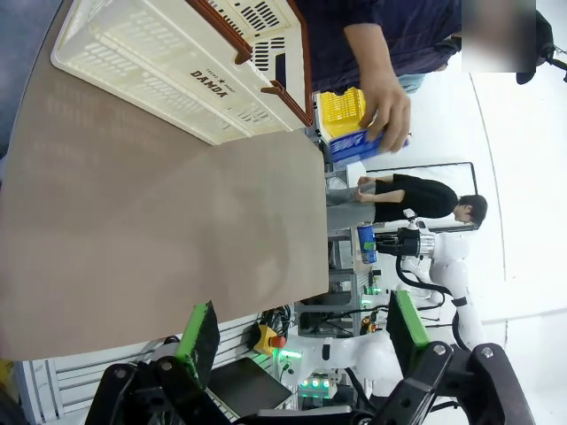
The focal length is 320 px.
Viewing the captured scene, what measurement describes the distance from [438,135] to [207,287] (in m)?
4.890

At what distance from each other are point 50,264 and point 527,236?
5.120m

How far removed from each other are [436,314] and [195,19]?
179.28 inches

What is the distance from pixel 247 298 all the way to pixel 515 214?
467.9 centimetres

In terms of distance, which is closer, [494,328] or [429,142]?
[494,328]

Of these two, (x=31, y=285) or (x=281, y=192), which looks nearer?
(x=31, y=285)

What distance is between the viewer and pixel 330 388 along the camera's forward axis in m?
2.625

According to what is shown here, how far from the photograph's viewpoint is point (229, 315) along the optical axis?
0.620m

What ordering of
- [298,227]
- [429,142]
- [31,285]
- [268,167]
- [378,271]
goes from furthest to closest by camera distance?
[429,142], [378,271], [298,227], [268,167], [31,285]

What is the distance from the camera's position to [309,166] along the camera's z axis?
118.0 centimetres

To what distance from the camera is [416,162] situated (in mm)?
4620

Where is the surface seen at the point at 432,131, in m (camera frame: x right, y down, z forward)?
(2.317, -1.365, 4.558)

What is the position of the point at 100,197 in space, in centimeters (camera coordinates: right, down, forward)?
(-24.0, -2.8, 36.8)

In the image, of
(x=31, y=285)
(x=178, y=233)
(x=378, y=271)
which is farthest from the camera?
(x=378, y=271)

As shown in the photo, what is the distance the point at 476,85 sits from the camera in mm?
4283

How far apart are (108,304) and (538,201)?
5205mm

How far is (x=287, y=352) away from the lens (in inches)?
42.37

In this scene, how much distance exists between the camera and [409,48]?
788mm

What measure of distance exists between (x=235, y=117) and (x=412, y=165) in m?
4.679

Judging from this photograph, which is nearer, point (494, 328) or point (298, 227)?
point (298, 227)

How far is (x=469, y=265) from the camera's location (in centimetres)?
410.0

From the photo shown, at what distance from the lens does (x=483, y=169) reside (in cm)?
414.6

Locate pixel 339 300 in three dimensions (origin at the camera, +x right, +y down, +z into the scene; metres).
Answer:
(0.513, 0.779, 2.933)
